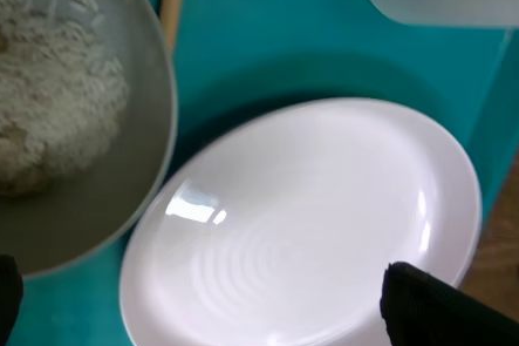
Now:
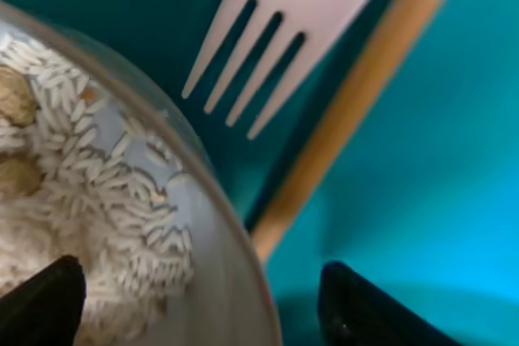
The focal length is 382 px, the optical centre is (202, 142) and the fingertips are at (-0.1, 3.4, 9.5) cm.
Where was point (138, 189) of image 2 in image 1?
[73, 33]
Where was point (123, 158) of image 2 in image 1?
[56, 13]
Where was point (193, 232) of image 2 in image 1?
[120, 56]
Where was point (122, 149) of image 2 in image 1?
[53, 6]
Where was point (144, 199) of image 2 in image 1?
[79, 39]
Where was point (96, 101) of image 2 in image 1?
out of view
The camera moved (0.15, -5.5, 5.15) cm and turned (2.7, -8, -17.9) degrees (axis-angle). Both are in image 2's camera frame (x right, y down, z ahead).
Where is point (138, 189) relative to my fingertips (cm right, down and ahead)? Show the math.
Same point in image 1: (73, 33)
Lens distortion: small
Without the rotation = (73, 33) rotated by (-2.7, 8, 17.9) degrees = (165, 30)
Disparity in y = 30 - 189 = -159 px
Pixels from centre = 30 - 142 = -112 px
Depth = (focal length * move down - pixels from centre * move ahead) / disparity = (382 * (-5.5) - (-112) * 5.15) / (-159) = (-2101 - (-576.8)) / (-159) = -1524.2 / (-159) = 9.6 cm
Right of the camera = (x - centre x) * depth / focal length = (138 - 202) * 9.6 / 382 = -1.6 cm
Down from the camera = (y - centre y) * depth / focal length = (189 - 142) * 9.6 / 382 = 1.2 cm
From the fingertips = (right, down, depth) - fingertips = (-1.6, 1.2, 9.6) - (-0.1, 3.4, 9.5) = (-1.5, -2.2, 0.1) cm
Is that point where the fingertips would close? no
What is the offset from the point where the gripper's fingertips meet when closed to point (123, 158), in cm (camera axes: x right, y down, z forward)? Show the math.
Same point in image 1: (56, 13)
Lens distortion: small
Without the rotation = (56, 13) rotated by (-2.7, 8, 17.9) degrees = (156, 8)
Disparity in y = 8 - 158 = -150 px
Pixels from centre = 8 - 142 = -134 px
Depth = (focal length * move down - pixels from centre * move ahead) / disparity = (382 * (-5.5) - (-134) * 5.15) / (-150) = (-2101 - (-690.1)) / (-150) = -1410.9 / (-150) = 9.4 cm
Right of the camera = (x - centre x) * depth / focal length = (123 - 202) * 9.4 / 382 = -1.9 cm
Down from the camera = (y - centre y) * depth / focal length = (158 - 142) * 9.4 / 382 = 0.4 cm
From the fingertips = (right, down, depth) - fingertips = (-1.9, 0.4, 9.4) - (-0.1, 3.4, 9.5) = (-1.8, -3.0, -0.1) cm
Is that point where the fingertips would close? no
